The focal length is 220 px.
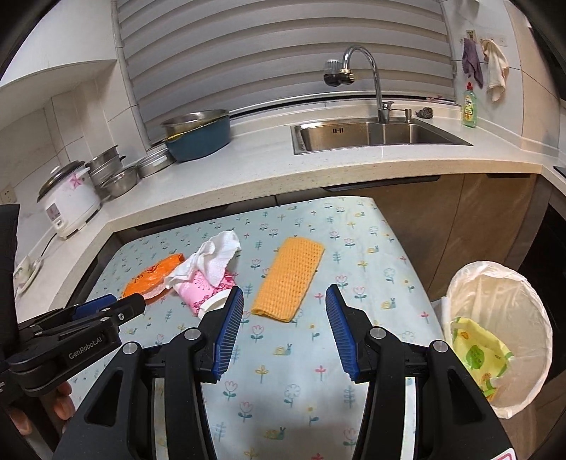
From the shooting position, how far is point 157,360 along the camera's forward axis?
0.065 meters

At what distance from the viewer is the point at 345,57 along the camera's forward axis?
498mm

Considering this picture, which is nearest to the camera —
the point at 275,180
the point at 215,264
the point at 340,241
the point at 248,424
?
the point at 248,424

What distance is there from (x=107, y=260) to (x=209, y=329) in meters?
0.621

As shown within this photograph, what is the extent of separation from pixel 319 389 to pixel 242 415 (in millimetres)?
84

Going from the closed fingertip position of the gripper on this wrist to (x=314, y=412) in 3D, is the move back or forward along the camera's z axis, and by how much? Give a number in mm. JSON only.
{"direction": "forward", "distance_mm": 32}

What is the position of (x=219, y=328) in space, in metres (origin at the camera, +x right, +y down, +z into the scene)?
(-0.027, 0.038, 0.084)

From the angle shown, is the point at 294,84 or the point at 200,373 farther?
the point at 294,84

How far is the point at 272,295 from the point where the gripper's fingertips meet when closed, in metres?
0.142

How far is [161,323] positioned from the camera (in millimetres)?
281

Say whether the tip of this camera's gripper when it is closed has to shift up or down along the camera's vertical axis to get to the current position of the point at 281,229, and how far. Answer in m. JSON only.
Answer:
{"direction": "up", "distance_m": 0.052}

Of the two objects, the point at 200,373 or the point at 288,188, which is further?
the point at 288,188

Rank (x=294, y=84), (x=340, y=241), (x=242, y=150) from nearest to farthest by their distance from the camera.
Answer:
1. (x=340, y=241)
2. (x=242, y=150)
3. (x=294, y=84)

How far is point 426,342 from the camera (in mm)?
184

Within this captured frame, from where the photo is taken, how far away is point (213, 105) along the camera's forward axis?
0.846 m

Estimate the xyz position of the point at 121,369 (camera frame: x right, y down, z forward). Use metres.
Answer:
(-0.058, 0.046, 0.051)

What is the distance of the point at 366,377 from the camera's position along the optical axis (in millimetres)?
63

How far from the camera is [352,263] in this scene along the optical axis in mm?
304

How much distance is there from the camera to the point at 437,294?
0.752 m

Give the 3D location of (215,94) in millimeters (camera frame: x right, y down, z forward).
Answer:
(-315, -656, 810)

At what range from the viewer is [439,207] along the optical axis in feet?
1.601

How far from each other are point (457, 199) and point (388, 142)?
440mm

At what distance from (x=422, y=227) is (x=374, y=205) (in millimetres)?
247

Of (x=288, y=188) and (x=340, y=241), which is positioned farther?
(x=288, y=188)

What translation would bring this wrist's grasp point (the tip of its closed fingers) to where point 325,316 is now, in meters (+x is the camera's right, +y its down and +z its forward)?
(0.048, 0.057, 0.119)

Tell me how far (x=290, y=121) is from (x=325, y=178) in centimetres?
57.9

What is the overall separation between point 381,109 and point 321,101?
0.907 ft
